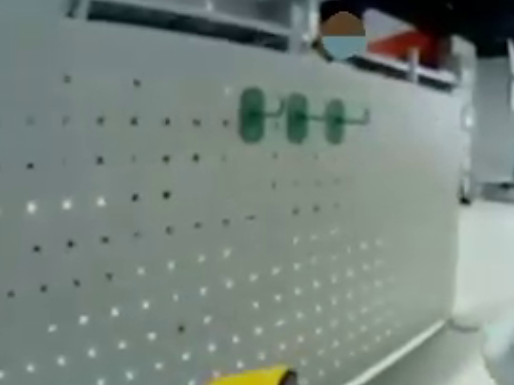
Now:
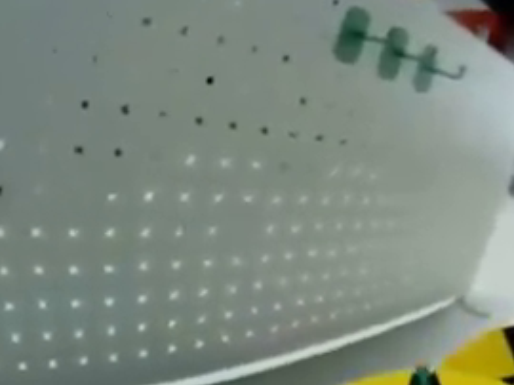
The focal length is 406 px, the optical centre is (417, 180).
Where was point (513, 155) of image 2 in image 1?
[452, 171]
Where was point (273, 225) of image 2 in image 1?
[234, 307]
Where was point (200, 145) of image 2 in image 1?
[145, 256]
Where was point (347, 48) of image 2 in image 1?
[251, 129]
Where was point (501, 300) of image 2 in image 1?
[488, 308]
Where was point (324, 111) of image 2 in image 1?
[248, 192]
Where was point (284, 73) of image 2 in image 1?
[198, 170]
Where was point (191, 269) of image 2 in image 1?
[173, 366]
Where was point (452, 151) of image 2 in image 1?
[388, 188]
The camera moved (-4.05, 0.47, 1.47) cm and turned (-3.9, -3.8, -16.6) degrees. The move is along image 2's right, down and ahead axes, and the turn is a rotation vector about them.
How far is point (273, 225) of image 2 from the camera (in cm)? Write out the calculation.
Same point in image 1: (234, 307)
Lens distortion: too large to triangulate
Depth by eye: about 30.5 cm
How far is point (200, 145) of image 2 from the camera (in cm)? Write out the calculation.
Same point in image 1: (145, 256)
Lens distortion: too large to triangulate
Depth by eye: about 23.3 cm
